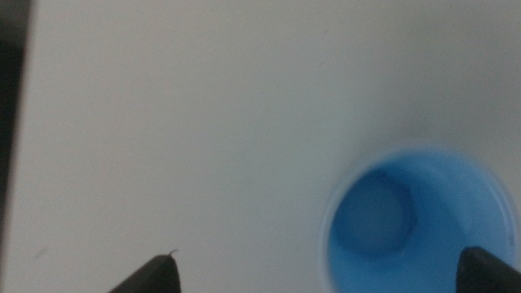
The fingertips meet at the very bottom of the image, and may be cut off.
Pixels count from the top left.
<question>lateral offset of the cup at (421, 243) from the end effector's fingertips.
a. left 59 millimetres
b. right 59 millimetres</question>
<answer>b</answer>
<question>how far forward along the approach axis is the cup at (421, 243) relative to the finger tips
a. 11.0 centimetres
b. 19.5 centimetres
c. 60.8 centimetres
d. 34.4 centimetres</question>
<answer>a</answer>
